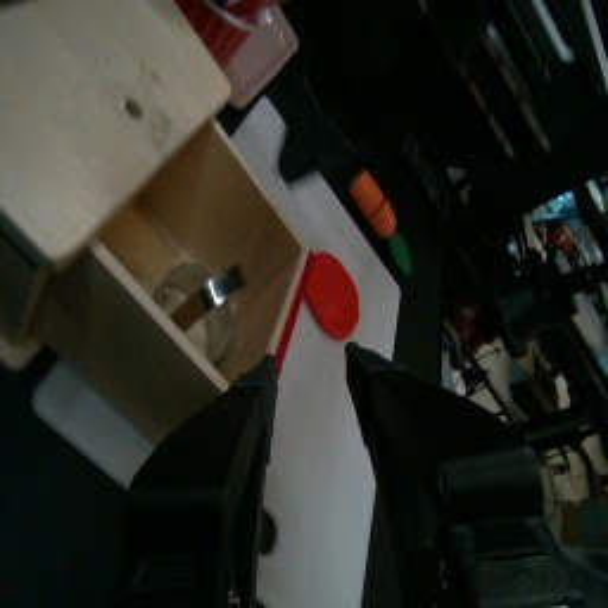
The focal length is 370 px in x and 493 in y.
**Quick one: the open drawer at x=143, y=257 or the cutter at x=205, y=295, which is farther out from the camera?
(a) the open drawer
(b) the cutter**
(a) the open drawer

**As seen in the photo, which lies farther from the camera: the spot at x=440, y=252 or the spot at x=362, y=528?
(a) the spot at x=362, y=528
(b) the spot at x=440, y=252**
(b) the spot at x=440, y=252

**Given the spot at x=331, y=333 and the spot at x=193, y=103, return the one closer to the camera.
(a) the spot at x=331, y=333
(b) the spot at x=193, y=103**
(b) the spot at x=193, y=103

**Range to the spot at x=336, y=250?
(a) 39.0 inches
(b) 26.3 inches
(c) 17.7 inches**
(c) 17.7 inches

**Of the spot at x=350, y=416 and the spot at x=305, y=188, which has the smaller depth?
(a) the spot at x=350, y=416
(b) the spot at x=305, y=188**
(a) the spot at x=350, y=416

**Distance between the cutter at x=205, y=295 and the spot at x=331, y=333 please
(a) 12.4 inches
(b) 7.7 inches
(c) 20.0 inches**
(b) 7.7 inches

